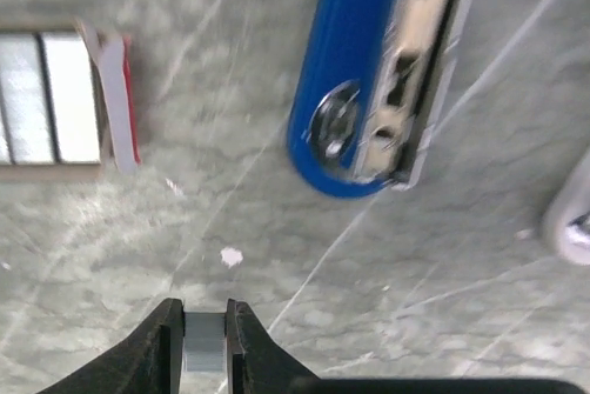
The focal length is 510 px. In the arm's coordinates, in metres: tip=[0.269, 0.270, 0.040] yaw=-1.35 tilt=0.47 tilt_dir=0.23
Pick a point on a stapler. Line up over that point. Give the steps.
Stapler: at (389, 12)
Where the gripper would land: (208, 274)
Gap right in the picture ≈ 0.046 m
Gap up in the picture ≈ 0.080 m
Picture right, in the arm's axes = (cos(yaw), sin(yaw)) = (cos(-1.35), sin(-1.35)) = (0.219, -0.976)
Picture up, in the arm's axes = (-sin(yaw), cos(yaw)) = (0.976, 0.219)
Move = gap right × picture right + gap up × picture up = 0.046 × (0.219, -0.976) + 0.080 × (0.976, 0.219) = (0.088, -0.027) m
Goal = tip + move = (0.269, 0.270) + (0.088, -0.027) = (0.357, 0.243) m
Distance to move = √(0.088² + (-0.027)²) = 0.092 m
Lined up already (within 0.02 m)? 0.092 ≥ 0.02, so no
